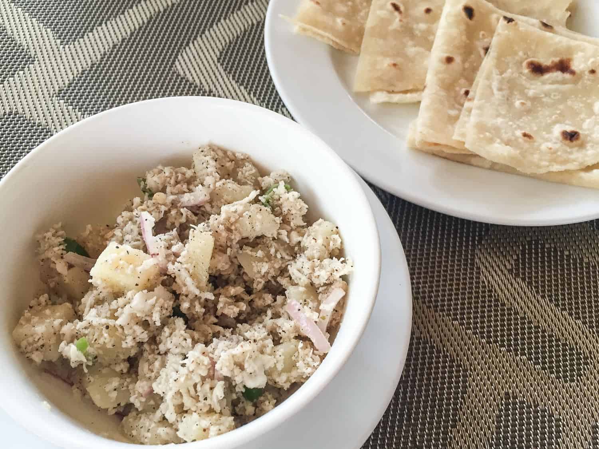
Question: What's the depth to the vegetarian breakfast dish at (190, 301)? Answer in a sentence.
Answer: The distance from the camera to the vegetarian breakfast dish at (190, 301) is 21.9 cm.

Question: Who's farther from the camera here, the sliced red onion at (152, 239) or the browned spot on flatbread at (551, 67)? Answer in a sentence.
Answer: As for the sliced red onion at (152, 239) and the browned spot on flatbread at (551, 67), the farther away is the browned spot on flatbread.

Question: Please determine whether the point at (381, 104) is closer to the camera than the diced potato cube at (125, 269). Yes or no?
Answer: no

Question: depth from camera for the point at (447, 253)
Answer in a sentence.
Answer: By my estimate, the point at (447, 253) is 29.7 cm from the camera.

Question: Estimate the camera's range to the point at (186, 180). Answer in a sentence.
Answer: The picture puts the point at (186, 180) at a depth of 24.5 cm.

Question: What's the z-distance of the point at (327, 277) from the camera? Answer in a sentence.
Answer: The point at (327, 277) is at a depth of 22.2 cm.

